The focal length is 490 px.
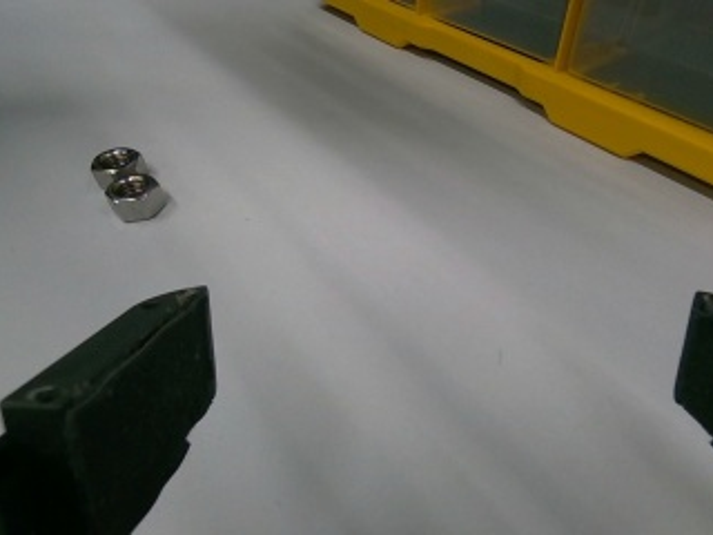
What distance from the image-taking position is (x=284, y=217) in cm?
22.6

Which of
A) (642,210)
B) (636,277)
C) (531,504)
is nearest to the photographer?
(531,504)

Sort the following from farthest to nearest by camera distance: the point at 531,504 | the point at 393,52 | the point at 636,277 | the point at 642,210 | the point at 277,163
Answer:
the point at 393,52
the point at 277,163
the point at 642,210
the point at 636,277
the point at 531,504

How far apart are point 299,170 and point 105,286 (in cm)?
10.5

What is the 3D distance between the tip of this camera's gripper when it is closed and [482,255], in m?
0.097

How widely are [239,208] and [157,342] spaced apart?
17.1cm

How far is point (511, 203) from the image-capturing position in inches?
8.84

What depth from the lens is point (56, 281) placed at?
205mm

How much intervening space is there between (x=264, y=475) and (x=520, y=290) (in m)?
0.113

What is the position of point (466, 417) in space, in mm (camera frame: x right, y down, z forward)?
(35, 47, 150)

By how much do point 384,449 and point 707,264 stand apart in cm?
15.6

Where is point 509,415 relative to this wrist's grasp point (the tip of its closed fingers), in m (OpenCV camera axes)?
(0.030, 0.040, 0.038)

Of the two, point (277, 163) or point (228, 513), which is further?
point (277, 163)

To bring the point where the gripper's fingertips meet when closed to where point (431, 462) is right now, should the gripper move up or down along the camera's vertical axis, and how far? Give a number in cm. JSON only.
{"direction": "down", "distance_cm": 5.1}

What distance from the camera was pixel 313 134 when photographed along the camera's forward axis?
10.92 inches

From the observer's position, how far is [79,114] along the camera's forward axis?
0.306 m

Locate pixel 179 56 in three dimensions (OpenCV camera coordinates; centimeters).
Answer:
(-12.9, -15.5, 36.6)

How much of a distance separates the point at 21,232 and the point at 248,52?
211 mm

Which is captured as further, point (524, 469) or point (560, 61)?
point (560, 61)

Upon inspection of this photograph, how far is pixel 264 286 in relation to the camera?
0.195 m

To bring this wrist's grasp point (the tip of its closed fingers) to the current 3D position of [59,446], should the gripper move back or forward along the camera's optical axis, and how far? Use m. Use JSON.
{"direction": "back", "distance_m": 0.058}

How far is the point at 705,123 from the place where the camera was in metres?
0.218

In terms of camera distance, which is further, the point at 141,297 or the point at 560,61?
the point at 560,61

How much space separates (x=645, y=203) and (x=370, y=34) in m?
0.255

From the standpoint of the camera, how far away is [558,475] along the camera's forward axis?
13.5cm

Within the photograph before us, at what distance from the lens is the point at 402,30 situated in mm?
348

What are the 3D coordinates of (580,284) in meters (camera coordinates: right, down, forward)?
(0.089, 0.007, 0.186)
